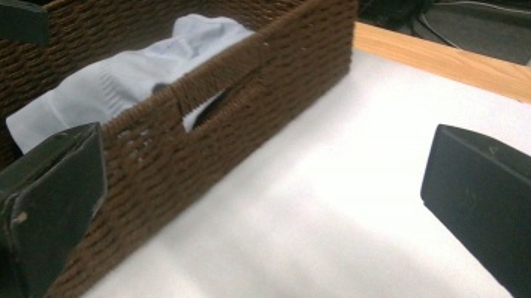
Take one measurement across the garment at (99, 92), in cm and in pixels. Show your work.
Physical size ≈ 27.6 cm
Opposite edges: (15, 141), (228, 19)
Size in pixels = √((228 − 15)² + (141 − 19)²) = 245 px
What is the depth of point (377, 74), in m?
0.379
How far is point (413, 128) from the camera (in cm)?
31.2
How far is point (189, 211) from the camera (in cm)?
28.2
